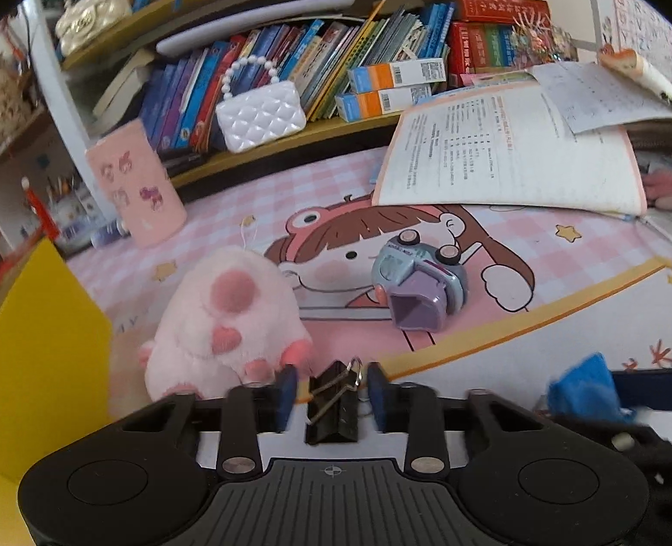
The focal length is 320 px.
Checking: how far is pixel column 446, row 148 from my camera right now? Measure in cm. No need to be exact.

30 cm from the camera.

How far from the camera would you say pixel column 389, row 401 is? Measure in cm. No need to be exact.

I'd estimate 9 cm.

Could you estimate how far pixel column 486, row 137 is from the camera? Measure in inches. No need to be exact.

That's 11 in.

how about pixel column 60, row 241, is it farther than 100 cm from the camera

No.

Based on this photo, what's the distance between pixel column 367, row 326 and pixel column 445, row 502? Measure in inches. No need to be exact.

My estimate is 6 in.

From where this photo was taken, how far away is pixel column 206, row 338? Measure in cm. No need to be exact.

I'd estimate 14 cm.

